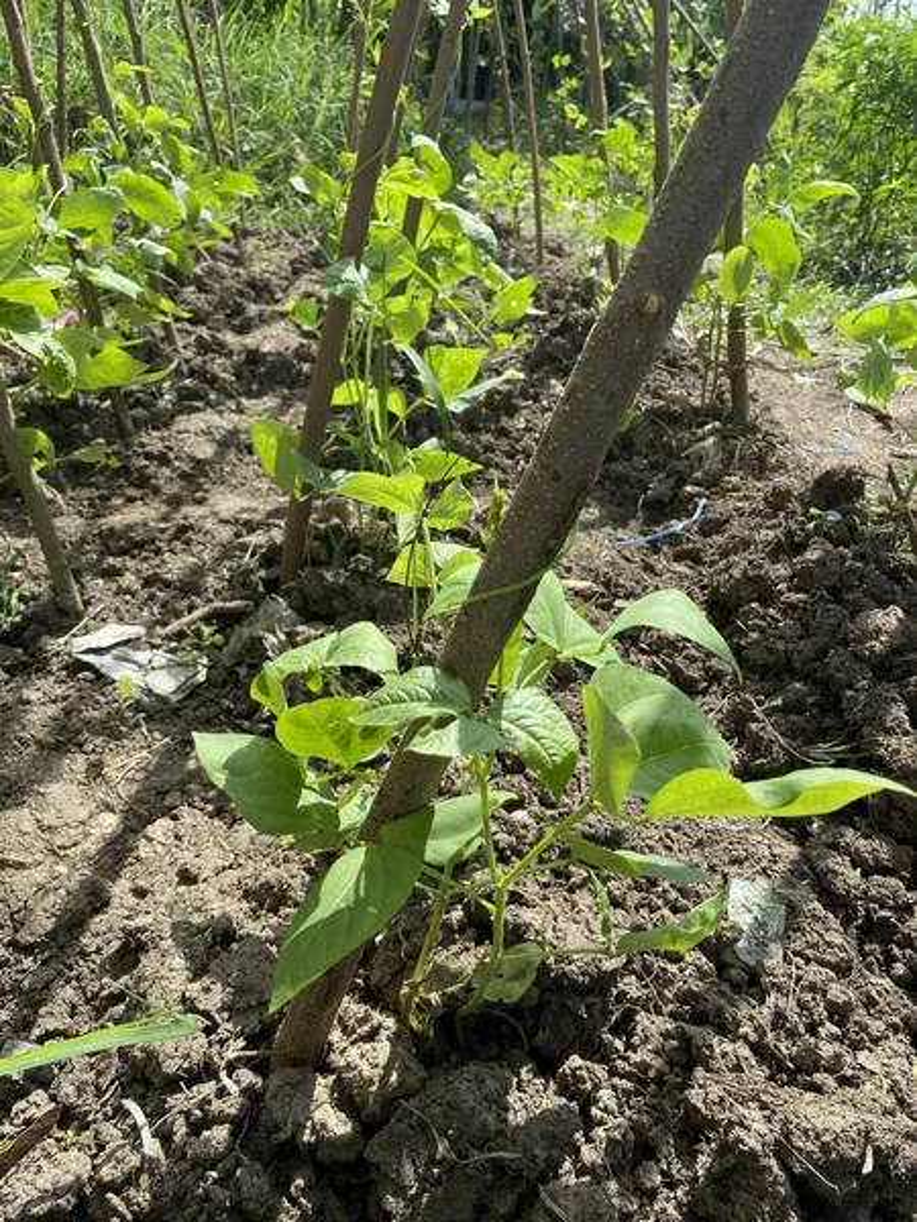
In three-dimensional space, how far apart are the plastic debris at (139, 662) and the green leaf at (343, 915)? Reply in plain English.
It comes to 49.6 centimeters.

When you look at this picture and think about how far things are from the camera, which would you say is nearer, the plastic debris at (139, 662) or the green leaf at (343, 915)? Reply in plain English.
Looks like the green leaf.

